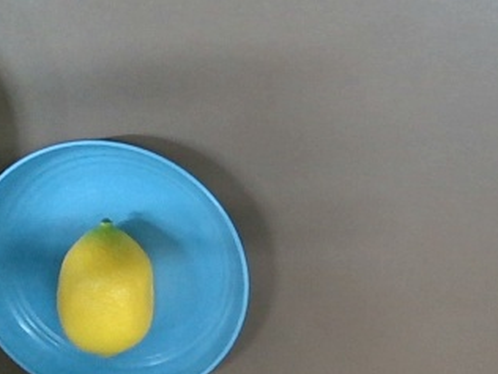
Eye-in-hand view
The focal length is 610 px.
**How long is the lemon @ (107, 291) physically? (in centimetres)**
8.8 cm

**how wide the lemon @ (107, 291) is? (in centimetres)**
5.8 cm

**What is the Euclidean distance between the lemon @ (107, 291) and the plates @ (186, 341)? (in centimetres)**
8.4 cm

**How far off is the plates @ (186, 341) from whoever took this picture? (in centimetres)**
43.8 cm

